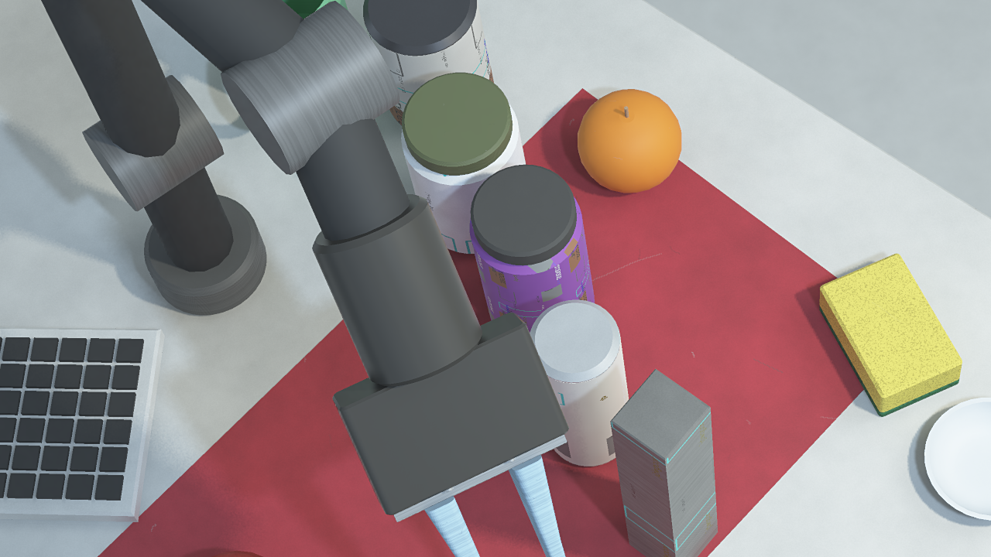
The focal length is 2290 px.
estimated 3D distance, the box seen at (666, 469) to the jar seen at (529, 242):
0.2 metres
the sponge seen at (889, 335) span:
0.1 metres
